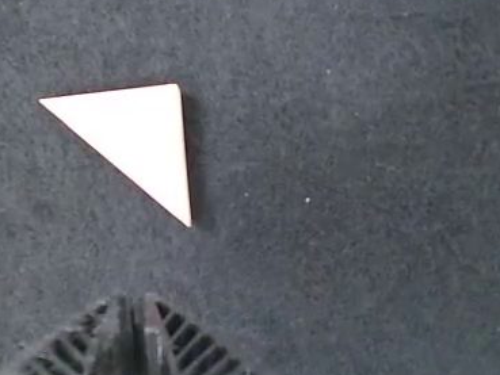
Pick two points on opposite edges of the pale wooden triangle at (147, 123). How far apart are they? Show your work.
Real size ≈ 2.7 cm
Edge pixels: (113, 164), (179, 87)
Size in the image = √((179 - 113)² + (164 - 87)²) = 101 px
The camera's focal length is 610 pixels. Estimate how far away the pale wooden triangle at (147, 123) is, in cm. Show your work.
Depth = focal length × real size / size in the image = 610 × 2.7 / 101 = 16.3 cm
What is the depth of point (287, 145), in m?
0.160
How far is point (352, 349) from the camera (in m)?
0.158
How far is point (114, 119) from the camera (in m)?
0.162
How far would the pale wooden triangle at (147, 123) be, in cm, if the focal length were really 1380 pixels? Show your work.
Depth = focal length × real size / size in the image = 1380 × 2.7 / 101 = 36.9 cm
